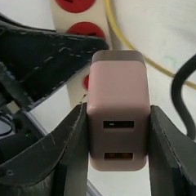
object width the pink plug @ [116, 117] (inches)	1.0
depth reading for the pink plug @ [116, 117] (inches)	5.1
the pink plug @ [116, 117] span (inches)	2.2
